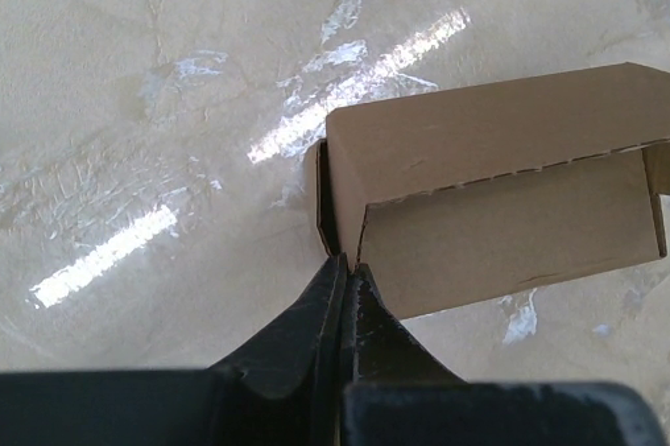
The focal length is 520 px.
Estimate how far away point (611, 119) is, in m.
0.131
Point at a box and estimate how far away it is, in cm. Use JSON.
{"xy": [489, 149], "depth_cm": 12.1}
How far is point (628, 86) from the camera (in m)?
0.151
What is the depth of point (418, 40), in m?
0.265
